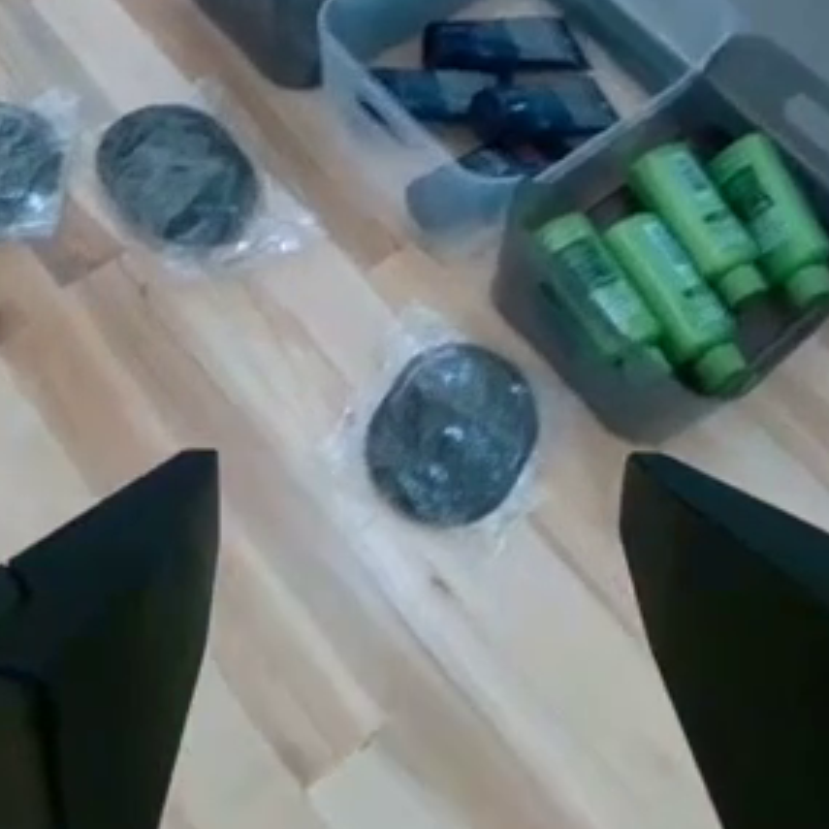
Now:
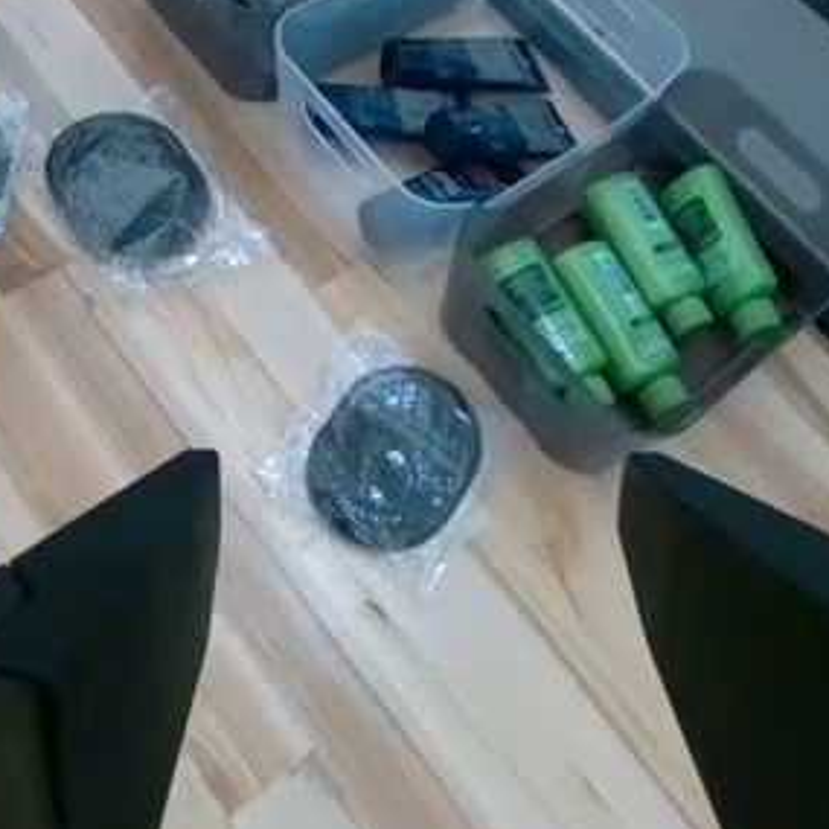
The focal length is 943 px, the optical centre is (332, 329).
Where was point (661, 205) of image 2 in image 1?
[710, 175]
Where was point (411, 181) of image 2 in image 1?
[460, 160]
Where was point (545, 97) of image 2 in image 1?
[587, 74]
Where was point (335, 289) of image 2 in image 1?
[386, 270]
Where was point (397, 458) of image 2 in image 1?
[455, 433]
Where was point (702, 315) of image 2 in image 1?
[756, 283]
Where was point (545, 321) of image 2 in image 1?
[598, 294]
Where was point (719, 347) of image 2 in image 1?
[776, 314]
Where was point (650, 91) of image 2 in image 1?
[692, 64]
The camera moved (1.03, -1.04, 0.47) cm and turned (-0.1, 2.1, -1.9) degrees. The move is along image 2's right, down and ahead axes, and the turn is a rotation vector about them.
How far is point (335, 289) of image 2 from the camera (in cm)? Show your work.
Same point in image 1: (386, 270)
Lens distortion: small
Corrected for the turn = (386, 270) rotated by (0.1, -2.1, 1.9) degrees = (353, 270)
Shift in y = 270 - 289 = -19 px
Pixels from centre = 270 - 329 = -59 px
Depth = (focal length · move down - pixels from centre · move ahead) / shift = (943 · (-1.04) - (-59) · 0.47) / (-19) = (-980.72 - (-27.73)) / (-19) = -952.99 / (-19) = 50.2 cm
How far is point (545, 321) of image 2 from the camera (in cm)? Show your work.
Same point in image 1: (598, 294)
Lens distortion: small
Corrected for the turn = (598, 294) rotated by (0.1, -2.1, 1.9) degrees = (562, 301)
Shift in y = 301 - 321 = -20 px
Pixels from centre = 301 - 329 = -28 px
Depth = (focal length · move down - pixels from centre · move ahead) / shift = (943 · (-1.04) - (-28) · 0.47) / (-20) = (-980.72 - (-13.16)) / (-20) = -967.56 / (-20) = 48.4 cm
